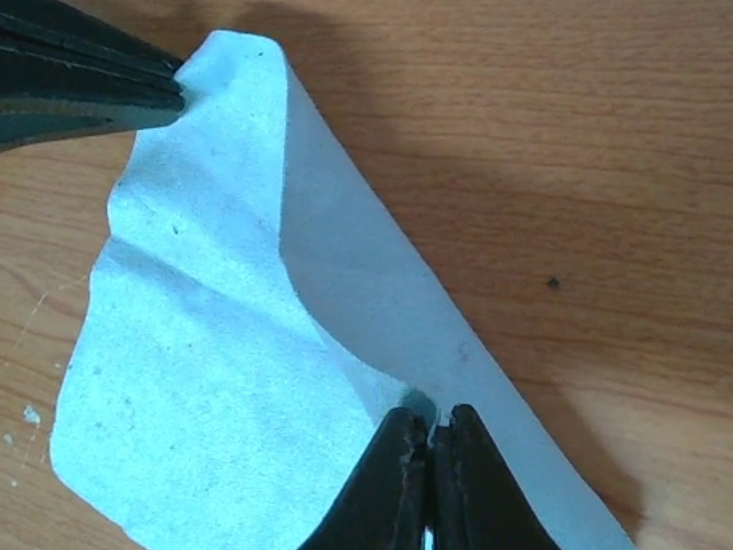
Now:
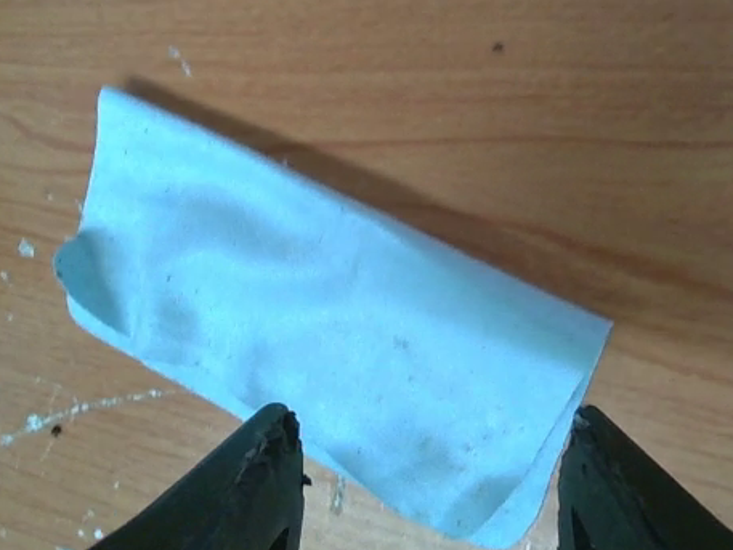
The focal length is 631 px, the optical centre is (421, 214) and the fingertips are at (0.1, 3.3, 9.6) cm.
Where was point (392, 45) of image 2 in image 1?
[431, 262]
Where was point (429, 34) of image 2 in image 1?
[474, 255]
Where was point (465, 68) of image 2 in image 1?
[515, 299]
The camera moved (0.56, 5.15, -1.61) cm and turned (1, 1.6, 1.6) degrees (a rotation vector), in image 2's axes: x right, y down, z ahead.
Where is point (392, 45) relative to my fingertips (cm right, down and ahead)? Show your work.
Match in image 1: (431, 262)
Lens distortion: small
Without the rotation = (431, 262) rotated by (-1, -1.6, -1.6) degrees = (415, 273)
Parallax in y = 273 - 45 = 228 px
Pixels from centre = 273 - 214 = 59 px
Depth = (focal length * move down - pixels from centre * move ahead) / parallax = (631 * 5.15 - 59 * (-1.61)) / 228 = (3249.65 - (-94.99)) / 228 = 3344.64 / 228 = 14.7 cm
Right of the camera = (x - centre x) * depth / focal length = (392 - 421) * 14.7 / 631 = -0.7 cm
Down from the camera = (y - centre y) * depth / focal length = (45 - 214) * 14.7 / 631 = -3.9 cm
From the fingertips = (right, down, depth) - fingertips = (-0.7, -3.9, 14.7) - (0.1, 3.3, 9.6) = (-0.8, -7.2, 5.1) cm
Would closing now pinch that exact spot? no
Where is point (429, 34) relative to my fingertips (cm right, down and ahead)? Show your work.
Match in image 1: (474, 255)
Lens distortion: small
Without the rotation = (474, 255) rotated by (-1, -1.6, -1.6) degrees = (458, 265)
Parallax in y = 265 - 34 = 231 px
Pixels from centre = 265 - 214 = 51 px
Depth = (focal length * move down - pixels from centre * move ahead) / parallax = (631 * 5.15 - 51 * (-1.61)) / 231 = (3249.65 - (-82.11)) / 231 = 3331.76 / 231 = 14.4 cm
Right of the camera = (x - centre x) * depth / focal length = (429 - 421) * 14.4 / 631 = 0.2 cm
Down from the camera = (y - centre y) * depth / focal length = (34 - 214) * 14.4 / 631 = -4.1 cm
From the fingertips = (right, down, depth) - fingertips = (0.2, -4.1, 14.4) - (0.1, 3.3, 9.6) = (0.1, -7.4, 4.8) cm
Would closing now pinch that exact spot? no
